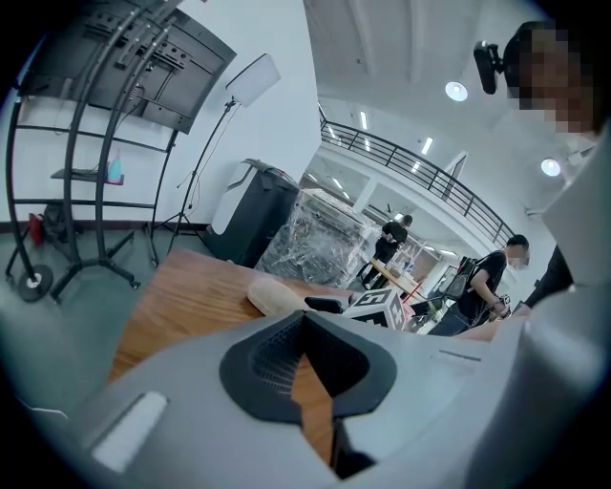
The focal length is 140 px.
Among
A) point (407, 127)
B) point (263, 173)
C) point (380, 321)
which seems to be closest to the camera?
point (380, 321)

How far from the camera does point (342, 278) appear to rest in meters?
0.740

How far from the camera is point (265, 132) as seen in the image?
1.368 metres

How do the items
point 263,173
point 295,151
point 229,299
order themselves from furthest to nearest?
point 295,151 → point 263,173 → point 229,299

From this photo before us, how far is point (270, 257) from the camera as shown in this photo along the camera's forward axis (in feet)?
2.811

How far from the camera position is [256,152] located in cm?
144.8

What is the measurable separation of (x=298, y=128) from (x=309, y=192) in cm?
163.2

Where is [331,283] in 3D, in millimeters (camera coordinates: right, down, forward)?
(134, 207, 702)

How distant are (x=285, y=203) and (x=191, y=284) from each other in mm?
1050

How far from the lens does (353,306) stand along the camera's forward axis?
7.60 inches

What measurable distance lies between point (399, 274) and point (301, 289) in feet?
5.512

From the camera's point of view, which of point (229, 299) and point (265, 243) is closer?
point (229, 299)

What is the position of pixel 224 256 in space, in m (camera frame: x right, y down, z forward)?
(-0.771, 0.138, 1.279)

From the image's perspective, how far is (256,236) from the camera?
118.5cm

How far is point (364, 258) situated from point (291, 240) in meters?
0.406

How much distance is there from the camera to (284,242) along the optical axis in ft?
2.611

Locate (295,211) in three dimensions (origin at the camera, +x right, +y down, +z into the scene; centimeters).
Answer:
(-4.9, -15.6, 72.3)

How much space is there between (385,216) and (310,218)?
4.359 metres

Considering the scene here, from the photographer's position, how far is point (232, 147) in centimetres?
119.1

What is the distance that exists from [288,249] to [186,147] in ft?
3.952

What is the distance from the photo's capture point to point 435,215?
2.727m

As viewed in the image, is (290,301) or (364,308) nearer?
(364,308)
